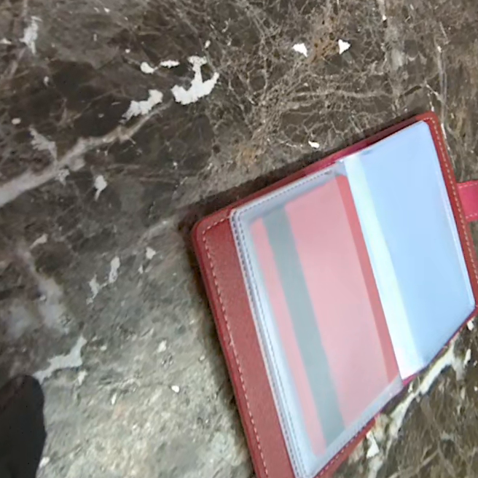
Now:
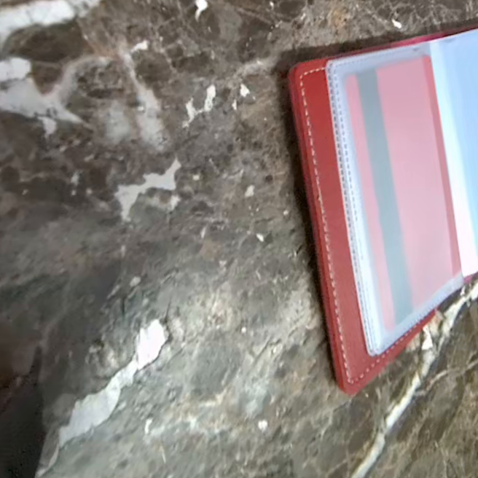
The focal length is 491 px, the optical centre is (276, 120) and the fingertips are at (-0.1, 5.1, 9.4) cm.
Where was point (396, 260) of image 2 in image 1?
[322, 383]
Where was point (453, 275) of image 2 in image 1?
[390, 382]
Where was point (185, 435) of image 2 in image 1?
out of view
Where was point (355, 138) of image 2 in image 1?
[266, 276]
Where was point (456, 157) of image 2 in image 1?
[385, 264]
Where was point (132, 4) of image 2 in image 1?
[29, 205]
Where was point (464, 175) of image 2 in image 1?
[396, 280]
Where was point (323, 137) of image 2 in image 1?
[231, 284]
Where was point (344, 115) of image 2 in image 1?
[252, 257]
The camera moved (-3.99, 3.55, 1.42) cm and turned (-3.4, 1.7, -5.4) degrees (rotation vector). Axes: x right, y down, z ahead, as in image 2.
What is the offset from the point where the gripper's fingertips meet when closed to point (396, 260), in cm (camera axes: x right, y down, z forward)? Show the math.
Same point in image 1: (322, 383)
Lens distortion: small
Without the rotation = (322, 383) rotated by (3.4, -1.7, 5.4) degrees = (283, 349)
Shift in x = 283 - 396 = -113 px
Pixels from centre = 283 - 276 = 7 px
Depth = (focal length * move right - pixels from centre * move ahead) / shift = (491 * (-3.99) - 7 * 1.42) / (-113) = (-1959.09 - 9.94) / (-113) = -1969.03 / (-113) = 17.4 cm
Right of the camera ≈ 4.3 cm
Down from the camera ≈ 4.6 cm
Offset = (right, down, depth) - fingertips = (4.3, 4.6, 17.4) - (-0.1, 5.1, 9.4) = (4.4, -0.5, 8.0) cm
Between the fingers? no
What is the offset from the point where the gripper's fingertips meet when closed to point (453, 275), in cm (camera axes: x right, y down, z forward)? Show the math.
Same point in image 1: (390, 382)
Lens distortion: small
Without the rotation = (390, 382) rotated by (3.4, -1.7, 5.4) degrees = (349, 353)
Shift in x = 349 - 453 = -104 px
Pixels from centre = 349 - 276 = 73 px
Depth = (focal length * move right - pixels from centre * move ahead) / shift = (491 * (-3.99) - 73 * 1.42) / (-104) = (-1959.09 - 103.66) / (-104) = -2062.75 / (-104) = 19.8 cm
Right of the camera ≈ 7.2 cm
Down from the camera ≈ 5.9 cm
Offset = (right, down, depth) - fingertips = (7.2, 5.9, 19.8) - (-0.1, 5.1, 9.4) = (7.3, 0.8, 10.4) cm
Between the fingers? no
